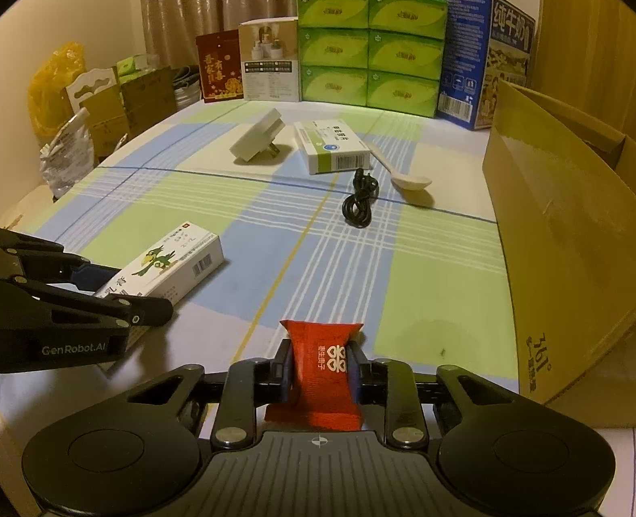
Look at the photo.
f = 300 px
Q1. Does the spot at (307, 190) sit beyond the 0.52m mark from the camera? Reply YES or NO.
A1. NO

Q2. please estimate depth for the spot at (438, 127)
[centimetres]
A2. Around 46.2cm

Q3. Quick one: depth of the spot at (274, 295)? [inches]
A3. Around 8.1in

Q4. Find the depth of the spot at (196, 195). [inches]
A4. Around 12.1in

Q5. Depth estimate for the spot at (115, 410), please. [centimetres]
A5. Around 5.4cm

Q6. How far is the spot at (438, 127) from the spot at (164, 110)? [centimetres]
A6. Around 122.5cm

